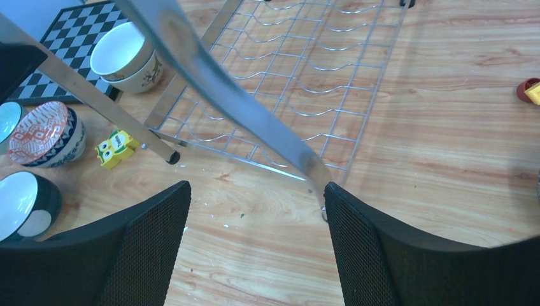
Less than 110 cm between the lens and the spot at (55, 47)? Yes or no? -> yes
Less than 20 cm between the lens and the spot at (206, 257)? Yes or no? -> no
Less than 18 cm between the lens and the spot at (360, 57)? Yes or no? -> no
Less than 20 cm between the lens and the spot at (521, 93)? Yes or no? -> no
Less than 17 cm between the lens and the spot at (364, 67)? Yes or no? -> no
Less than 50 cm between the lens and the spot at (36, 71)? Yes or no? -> no
